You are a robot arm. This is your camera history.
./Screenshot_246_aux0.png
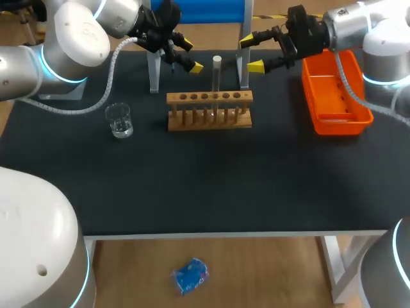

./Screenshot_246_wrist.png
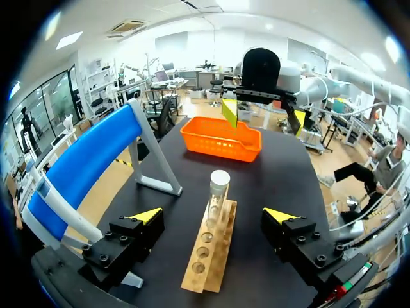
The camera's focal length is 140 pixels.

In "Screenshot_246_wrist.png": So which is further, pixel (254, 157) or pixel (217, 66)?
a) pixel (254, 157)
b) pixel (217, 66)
b
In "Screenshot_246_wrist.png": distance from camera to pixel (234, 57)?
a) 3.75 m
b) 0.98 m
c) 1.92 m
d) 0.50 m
a
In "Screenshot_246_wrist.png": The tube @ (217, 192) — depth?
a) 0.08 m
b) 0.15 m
b
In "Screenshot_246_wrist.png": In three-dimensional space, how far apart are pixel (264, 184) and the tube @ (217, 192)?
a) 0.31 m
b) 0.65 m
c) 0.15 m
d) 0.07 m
a
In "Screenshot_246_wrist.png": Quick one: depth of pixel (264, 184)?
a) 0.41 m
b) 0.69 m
a
